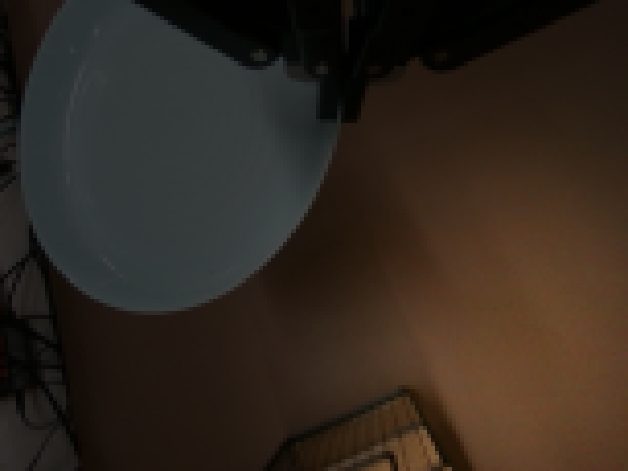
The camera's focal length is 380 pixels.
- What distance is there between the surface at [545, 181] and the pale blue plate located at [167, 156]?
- Around 46.0 centimetres, point to point.
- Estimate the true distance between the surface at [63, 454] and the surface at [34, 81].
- Straight line: 48.8 centimetres.
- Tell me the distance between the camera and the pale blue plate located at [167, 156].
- 19.1 centimetres, roughly.
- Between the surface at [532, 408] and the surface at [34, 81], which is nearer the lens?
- The surface at [34, 81] is closer.
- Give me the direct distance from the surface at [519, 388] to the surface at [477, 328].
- 7.7 centimetres
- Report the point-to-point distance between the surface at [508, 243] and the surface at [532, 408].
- roughly 18.7 centimetres
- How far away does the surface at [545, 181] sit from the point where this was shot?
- Around 47.0 centimetres.
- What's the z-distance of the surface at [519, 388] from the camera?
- Roughly 42.4 centimetres.
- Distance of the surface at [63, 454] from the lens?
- Depth: 48.1 centimetres.
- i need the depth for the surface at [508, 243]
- 46.1 centimetres from the camera.
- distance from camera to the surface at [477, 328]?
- Close to 44.5 centimetres.
